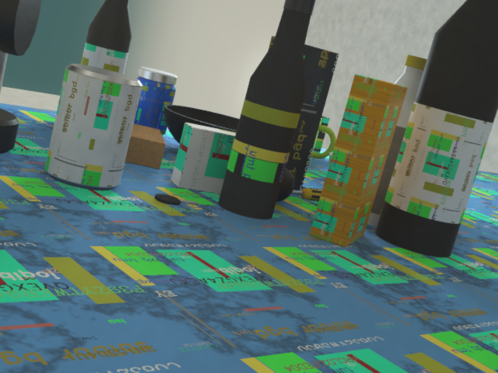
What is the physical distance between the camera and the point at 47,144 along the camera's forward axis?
863 millimetres

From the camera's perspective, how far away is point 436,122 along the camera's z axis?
78.7cm

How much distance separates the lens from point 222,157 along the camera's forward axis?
831 millimetres

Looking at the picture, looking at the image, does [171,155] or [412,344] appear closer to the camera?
[412,344]

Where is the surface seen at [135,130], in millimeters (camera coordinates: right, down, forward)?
(-142, -70, 928)

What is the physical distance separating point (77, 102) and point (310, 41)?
16.710 feet

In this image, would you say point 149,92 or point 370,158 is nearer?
point 370,158

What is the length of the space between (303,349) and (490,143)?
146.42 inches

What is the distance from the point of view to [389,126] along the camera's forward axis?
2.506 feet

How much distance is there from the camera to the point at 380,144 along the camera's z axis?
748 mm

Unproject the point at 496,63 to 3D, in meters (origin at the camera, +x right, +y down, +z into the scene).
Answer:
(0.257, -0.128, 0.771)

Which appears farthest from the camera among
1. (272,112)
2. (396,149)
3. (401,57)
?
(401,57)

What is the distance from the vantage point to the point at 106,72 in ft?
2.358

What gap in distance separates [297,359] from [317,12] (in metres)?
5.381

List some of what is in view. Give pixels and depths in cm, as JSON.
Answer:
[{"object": "box", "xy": [202, 158], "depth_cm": 82.2}, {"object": "key", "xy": [173, 200], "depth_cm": 74.3}]

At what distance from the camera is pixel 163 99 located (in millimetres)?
1105

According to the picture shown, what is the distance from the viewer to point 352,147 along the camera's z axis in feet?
2.407

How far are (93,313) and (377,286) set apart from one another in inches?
11.42
